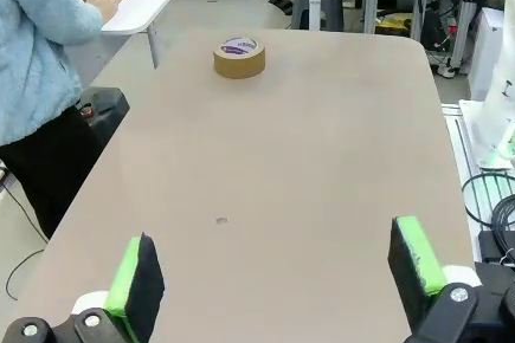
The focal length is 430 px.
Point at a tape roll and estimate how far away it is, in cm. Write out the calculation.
Position in the image: (238, 57)
Edges: (214, 58), (265, 58)
Size in pixels = 265 - 214 = 51 px
Actual size ≈ 10.4 cm
Distance from the camera = focal length · actual size / size in pixels = 430 · 10.4 / 51 = 87.7 cm
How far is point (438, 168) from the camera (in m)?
0.642
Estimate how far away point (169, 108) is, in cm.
81.6
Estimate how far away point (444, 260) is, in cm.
50.2
